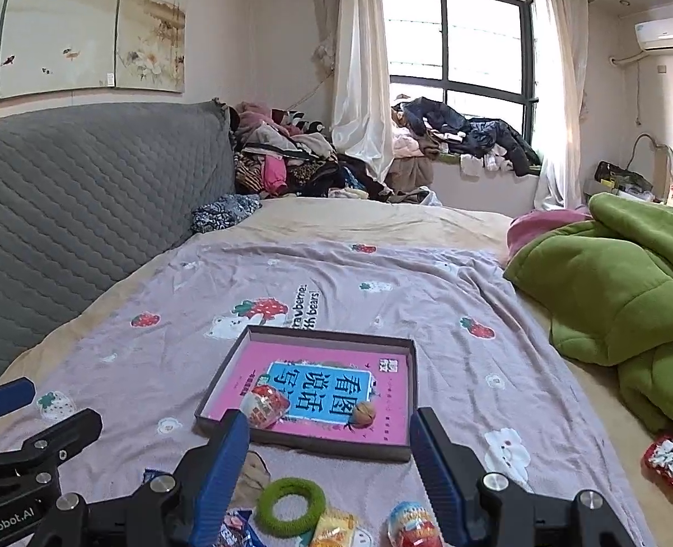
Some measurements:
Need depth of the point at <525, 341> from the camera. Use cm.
57.8 centimeters
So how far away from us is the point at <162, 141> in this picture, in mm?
1208 millimeters
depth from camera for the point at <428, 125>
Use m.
2.767 meters
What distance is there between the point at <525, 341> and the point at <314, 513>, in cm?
49.5 centimeters
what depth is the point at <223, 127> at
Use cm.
171.3 centimeters
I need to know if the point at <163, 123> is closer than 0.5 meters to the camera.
no
